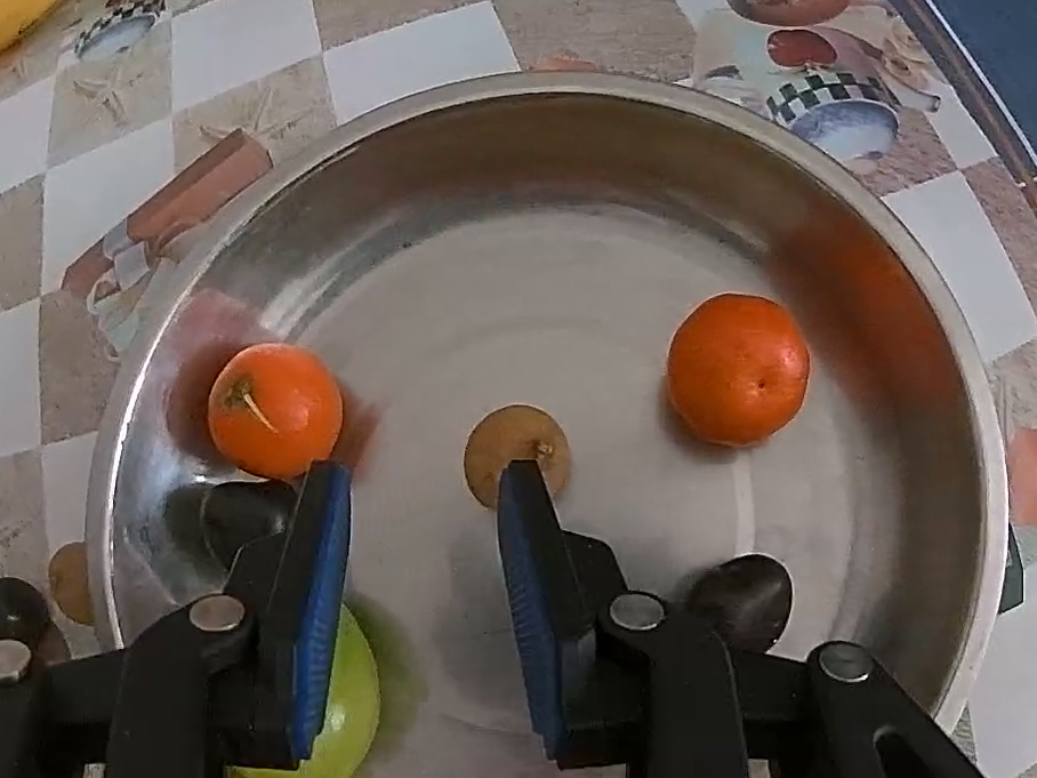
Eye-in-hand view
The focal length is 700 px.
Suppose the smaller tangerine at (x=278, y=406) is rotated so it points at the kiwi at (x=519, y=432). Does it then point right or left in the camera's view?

right

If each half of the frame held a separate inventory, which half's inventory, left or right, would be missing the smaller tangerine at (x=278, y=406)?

right

